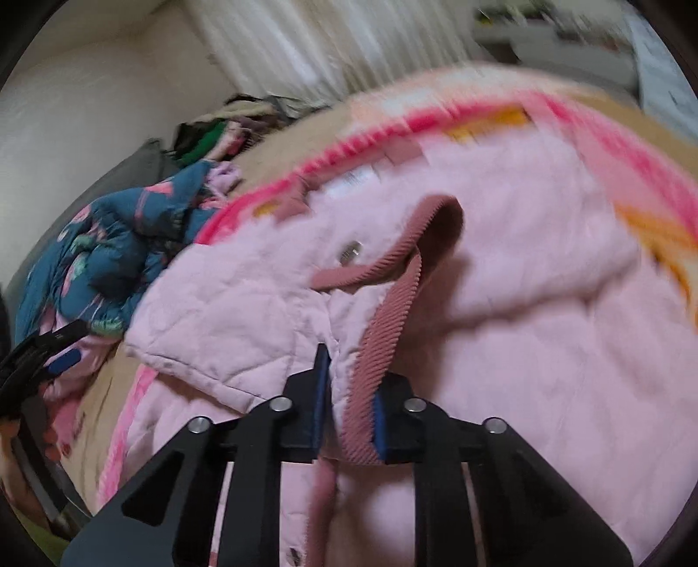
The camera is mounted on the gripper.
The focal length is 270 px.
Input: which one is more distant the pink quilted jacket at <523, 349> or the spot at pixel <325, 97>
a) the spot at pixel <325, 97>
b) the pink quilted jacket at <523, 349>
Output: a
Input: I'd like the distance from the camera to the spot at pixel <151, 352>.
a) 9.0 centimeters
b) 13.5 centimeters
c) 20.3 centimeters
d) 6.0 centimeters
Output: c
